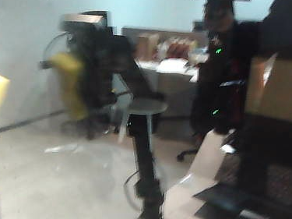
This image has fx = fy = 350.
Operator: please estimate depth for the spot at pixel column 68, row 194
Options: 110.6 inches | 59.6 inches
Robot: 110.6 inches
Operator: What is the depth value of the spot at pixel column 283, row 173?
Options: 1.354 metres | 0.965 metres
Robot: 1.354 metres
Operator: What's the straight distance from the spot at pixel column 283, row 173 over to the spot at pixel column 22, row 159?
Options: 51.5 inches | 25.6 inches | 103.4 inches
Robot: 103.4 inches
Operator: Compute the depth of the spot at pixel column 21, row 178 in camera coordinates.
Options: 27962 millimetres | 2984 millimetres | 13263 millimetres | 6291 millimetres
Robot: 2984 millimetres
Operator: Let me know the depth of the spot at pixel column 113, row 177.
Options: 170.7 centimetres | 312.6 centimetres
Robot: 312.6 centimetres
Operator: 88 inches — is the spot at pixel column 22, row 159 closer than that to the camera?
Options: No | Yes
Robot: No
